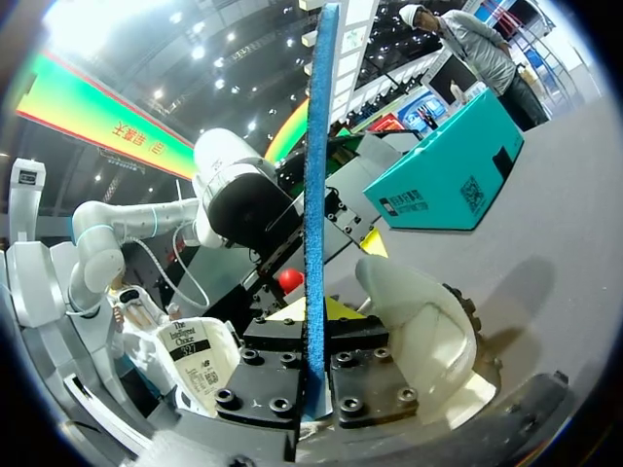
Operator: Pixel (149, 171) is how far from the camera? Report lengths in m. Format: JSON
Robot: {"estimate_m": 4.39}
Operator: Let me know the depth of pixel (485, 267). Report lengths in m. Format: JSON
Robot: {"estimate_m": 0.17}
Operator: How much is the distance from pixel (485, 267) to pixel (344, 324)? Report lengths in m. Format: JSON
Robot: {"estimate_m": 0.19}
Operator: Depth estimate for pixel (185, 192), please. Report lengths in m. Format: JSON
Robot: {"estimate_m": 5.77}
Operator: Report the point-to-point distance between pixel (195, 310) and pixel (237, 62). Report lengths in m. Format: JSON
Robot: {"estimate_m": 5.96}
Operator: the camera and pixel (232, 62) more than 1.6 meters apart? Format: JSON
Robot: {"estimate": true}
